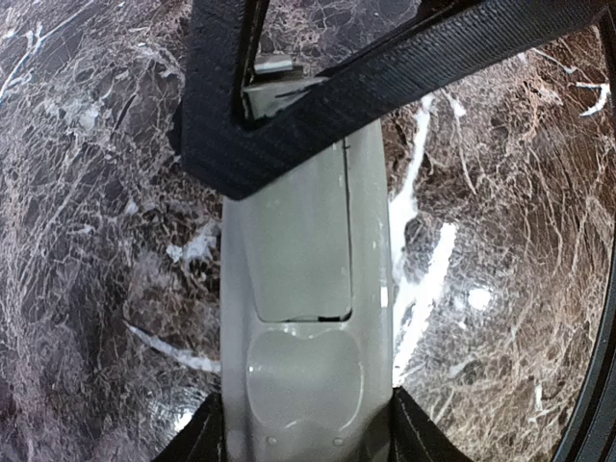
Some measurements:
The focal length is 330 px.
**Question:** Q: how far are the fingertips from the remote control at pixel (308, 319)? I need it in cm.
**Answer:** about 3.3 cm

